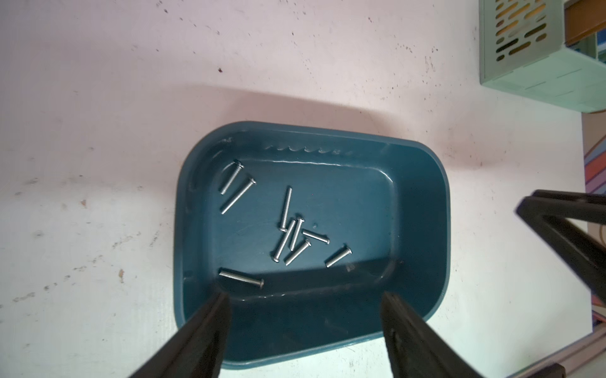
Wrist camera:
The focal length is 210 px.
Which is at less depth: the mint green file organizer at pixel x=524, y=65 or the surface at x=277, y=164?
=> The surface at x=277, y=164.
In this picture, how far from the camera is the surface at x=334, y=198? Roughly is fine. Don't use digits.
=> Twenty-four centimetres.
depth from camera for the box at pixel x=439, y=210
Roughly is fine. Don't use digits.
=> Twenty-two centimetres.
